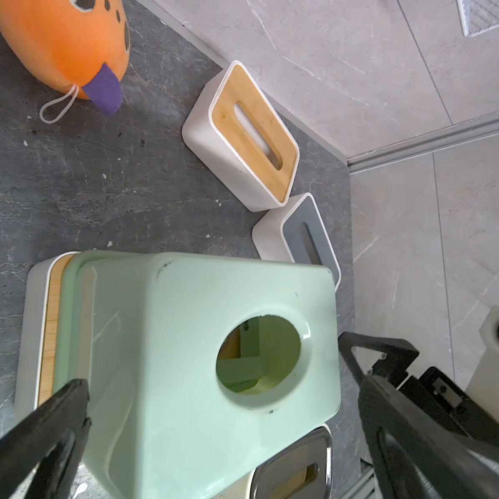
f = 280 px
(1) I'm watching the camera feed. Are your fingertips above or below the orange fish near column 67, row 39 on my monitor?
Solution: Below
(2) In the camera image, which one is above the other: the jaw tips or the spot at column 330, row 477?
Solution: The jaw tips
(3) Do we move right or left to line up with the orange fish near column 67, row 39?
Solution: Left
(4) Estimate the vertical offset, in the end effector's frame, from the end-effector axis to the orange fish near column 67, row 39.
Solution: 0.119 m up
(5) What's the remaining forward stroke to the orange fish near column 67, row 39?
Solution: About 0.192 m
